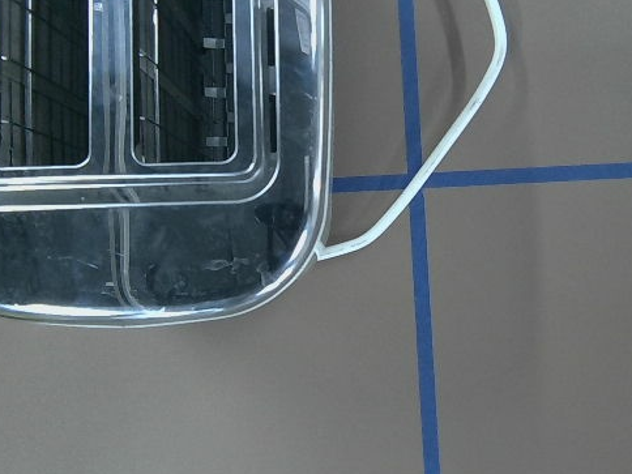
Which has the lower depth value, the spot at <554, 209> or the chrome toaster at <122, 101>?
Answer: chrome toaster at <122, 101>
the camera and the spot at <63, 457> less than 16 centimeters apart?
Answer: nope
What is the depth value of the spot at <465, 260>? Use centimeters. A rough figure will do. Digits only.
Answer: 39
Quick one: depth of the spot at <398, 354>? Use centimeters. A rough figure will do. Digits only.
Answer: 39
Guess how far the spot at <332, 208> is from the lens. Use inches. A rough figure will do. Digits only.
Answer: 15
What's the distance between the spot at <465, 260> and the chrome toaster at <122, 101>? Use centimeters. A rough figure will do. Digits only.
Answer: 25
